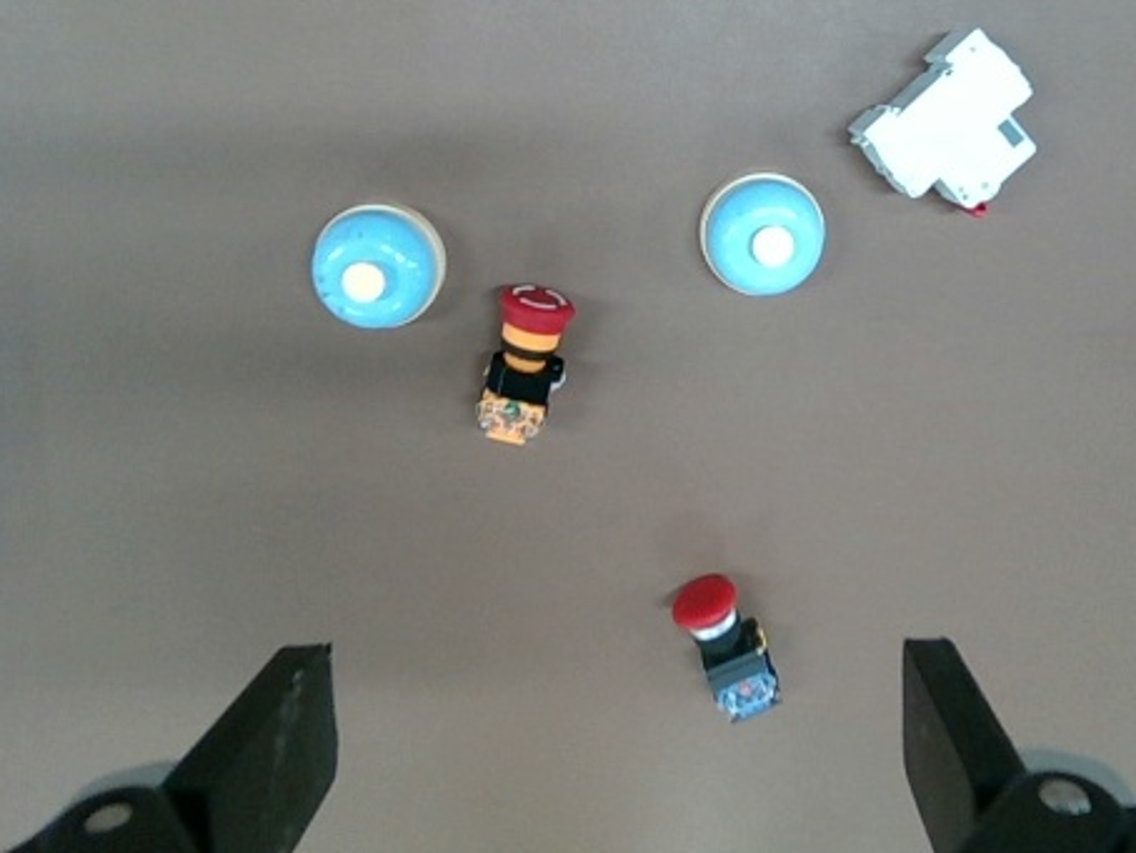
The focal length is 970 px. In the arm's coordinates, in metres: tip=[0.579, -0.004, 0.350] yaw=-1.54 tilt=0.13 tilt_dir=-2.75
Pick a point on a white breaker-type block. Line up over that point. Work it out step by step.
White breaker-type block: pixel (952, 133)
Where the gripper would land: (622, 262)
Offset right in the picture ≈ 0.160 m
Offset up in the picture ≈ 0.067 m
Picture right, in the arm's axes = (cos(yaw), sin(yaw)) = (cos(-1.54), sin(-1.54)) = (0.031, -1.000)
Picture up, in the arm's axes = (-sin(yaw), cos(yaw)) = (1.000, 0.031)
Move = offset right × picture right + offset up × picture up = 0.160 × (0.031, -1.000) + 0.067 × (1.000, 0.031) = (0.072, -0.158) m
Target = tip + move = (0.579, -0.004) + (0.072, -0.158) = (0.651, -0.162) m
Distance to move = √(0.072² + (-0.158)²) = 0.174 m
Already lined up (within 0.02 m)? 0.174 ≥ 0.02, so no
